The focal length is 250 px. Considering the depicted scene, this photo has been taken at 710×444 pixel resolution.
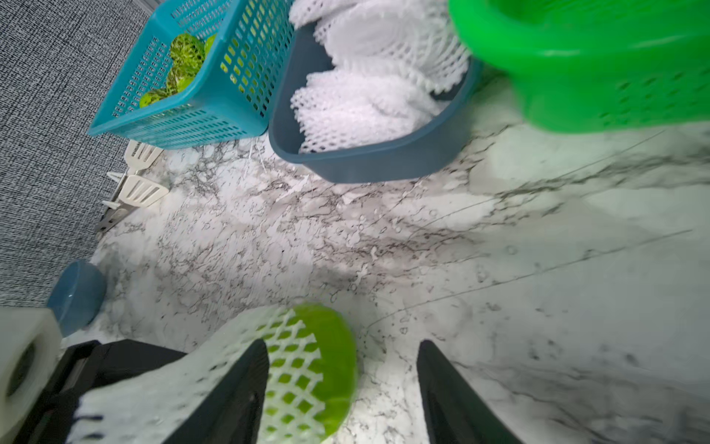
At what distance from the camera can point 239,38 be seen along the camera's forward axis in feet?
0.88

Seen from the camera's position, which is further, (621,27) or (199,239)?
(199,239)

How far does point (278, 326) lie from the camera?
0.15m

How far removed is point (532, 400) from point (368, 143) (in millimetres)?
167

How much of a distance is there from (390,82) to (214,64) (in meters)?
0.19

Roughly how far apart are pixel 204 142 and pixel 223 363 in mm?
368

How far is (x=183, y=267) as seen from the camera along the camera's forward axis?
13.34 inches

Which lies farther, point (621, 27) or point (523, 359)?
point (523, 359)

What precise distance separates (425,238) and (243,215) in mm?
226

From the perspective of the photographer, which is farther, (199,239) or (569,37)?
(199,239)

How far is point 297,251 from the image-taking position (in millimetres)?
250

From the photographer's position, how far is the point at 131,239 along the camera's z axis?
453 millimetres

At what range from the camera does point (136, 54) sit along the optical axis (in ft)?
1.51

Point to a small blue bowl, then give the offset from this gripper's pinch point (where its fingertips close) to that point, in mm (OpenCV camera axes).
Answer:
[76, 292], offset (-422, 63, 292)

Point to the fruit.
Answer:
[338,346]

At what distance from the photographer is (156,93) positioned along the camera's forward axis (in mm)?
418

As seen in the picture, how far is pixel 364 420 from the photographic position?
170mm

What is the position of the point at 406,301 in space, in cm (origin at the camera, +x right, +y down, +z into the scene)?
(4.4, 5.9, 18.2)

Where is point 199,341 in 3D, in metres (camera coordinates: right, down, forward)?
(-0.162, 0.131, 0.275)
